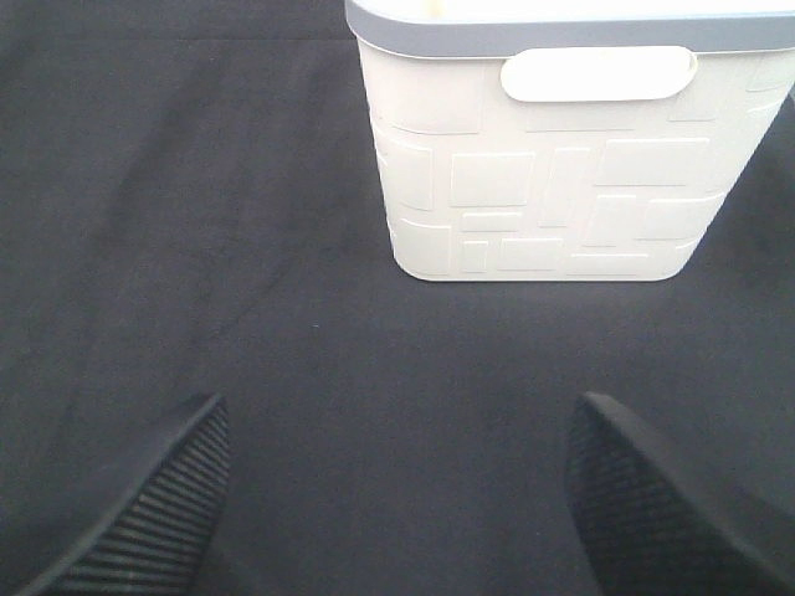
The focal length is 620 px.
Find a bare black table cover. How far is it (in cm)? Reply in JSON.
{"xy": [188, 224], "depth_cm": 53.6}
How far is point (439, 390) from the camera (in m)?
0.421
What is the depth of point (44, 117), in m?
0.647
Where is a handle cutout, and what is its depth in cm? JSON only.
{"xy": [596, 73], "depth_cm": 32.4}
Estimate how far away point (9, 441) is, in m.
0.408
